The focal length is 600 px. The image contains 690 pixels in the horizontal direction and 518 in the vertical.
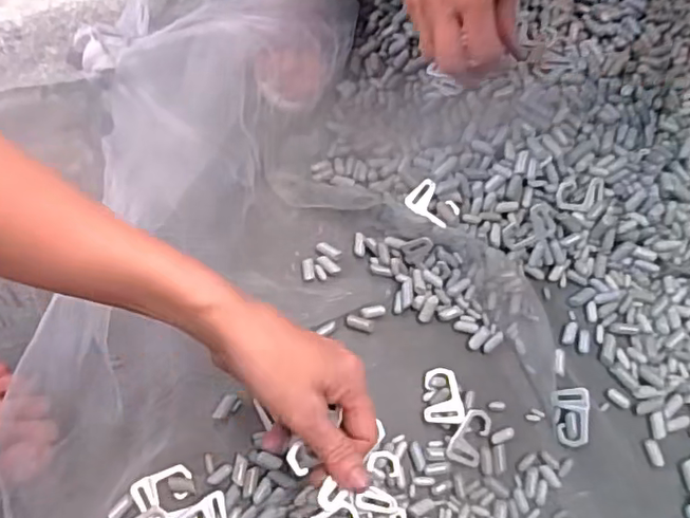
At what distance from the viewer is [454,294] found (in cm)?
49.1

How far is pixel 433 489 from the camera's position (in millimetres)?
450

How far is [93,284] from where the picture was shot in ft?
1.05

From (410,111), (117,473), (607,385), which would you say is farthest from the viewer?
(410,111)

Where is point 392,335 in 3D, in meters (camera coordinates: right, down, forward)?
(0.039, 0.063, 0.494)

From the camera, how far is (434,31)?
0.41 metres

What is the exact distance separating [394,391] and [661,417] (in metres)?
0.20

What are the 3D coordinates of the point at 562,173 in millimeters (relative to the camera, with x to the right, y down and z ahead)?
(180, -70, 496)

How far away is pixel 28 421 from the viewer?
435mm

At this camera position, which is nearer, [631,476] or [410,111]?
[631,476]

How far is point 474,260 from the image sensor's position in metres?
0.49

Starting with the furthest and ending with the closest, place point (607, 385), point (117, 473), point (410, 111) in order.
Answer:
point (410, 111) > point (607, 385) > point (117, 473)

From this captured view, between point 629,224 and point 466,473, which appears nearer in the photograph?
point 466,473

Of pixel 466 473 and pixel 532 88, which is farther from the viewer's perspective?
pixel 532 88

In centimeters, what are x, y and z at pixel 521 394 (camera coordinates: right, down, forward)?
(13.8, 10.6, 47.1)

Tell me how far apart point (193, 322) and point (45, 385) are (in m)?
0.18

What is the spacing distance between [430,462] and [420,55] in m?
0.36

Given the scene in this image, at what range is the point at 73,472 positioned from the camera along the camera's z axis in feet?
1.37

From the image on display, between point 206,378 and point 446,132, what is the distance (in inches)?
11.25

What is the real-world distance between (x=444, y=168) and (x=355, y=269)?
0.11 metres

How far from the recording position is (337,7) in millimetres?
536

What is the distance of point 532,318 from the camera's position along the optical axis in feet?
1.61

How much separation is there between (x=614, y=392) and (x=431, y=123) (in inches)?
10.50
